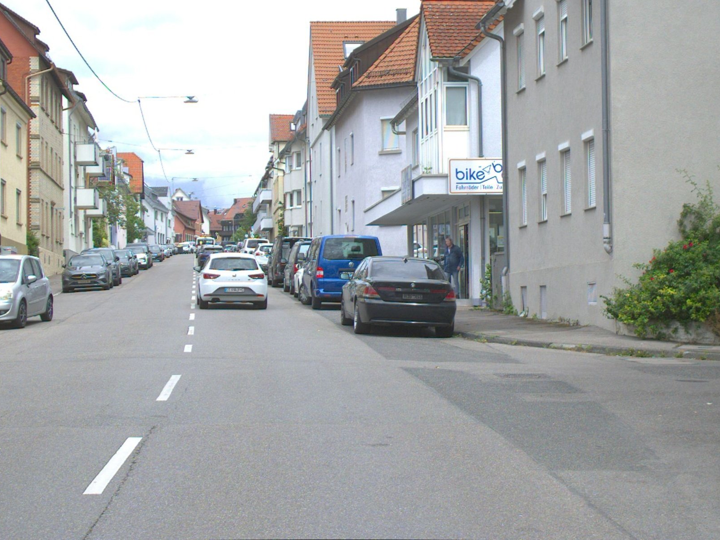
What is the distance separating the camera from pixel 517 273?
3505 centimetres

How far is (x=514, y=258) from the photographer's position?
37.5 m

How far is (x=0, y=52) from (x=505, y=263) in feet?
101

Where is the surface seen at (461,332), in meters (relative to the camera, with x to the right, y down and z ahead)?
(1.91, 1.18, 29.32)

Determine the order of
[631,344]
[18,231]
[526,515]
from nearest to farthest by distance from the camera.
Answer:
[526,515] < [631,344] < [18,231]

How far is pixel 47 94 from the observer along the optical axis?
2961 inches

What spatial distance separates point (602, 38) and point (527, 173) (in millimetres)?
6758

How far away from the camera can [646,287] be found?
2615 cm

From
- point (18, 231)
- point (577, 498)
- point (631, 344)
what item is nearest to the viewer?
point (577, 498)

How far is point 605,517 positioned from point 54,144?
6876cm

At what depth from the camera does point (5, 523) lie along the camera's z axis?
8.74 metres

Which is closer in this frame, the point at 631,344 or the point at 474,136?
the point at 631,344

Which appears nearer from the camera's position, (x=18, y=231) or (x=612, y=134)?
(x=612, y=134)

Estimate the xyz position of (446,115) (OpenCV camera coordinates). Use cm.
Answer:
(238, -422, 4242)

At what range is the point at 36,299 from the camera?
32483 millimetres

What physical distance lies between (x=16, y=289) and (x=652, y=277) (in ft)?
44.4

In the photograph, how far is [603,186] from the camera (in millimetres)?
28316

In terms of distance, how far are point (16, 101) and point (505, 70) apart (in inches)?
1038

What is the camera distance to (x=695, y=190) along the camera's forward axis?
26.4 m

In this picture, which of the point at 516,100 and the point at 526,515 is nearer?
the point at 526,515

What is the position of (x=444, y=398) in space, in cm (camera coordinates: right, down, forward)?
(89, 134, 1632)

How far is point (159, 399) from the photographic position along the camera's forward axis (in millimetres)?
15758

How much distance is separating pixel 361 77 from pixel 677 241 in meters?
48.6
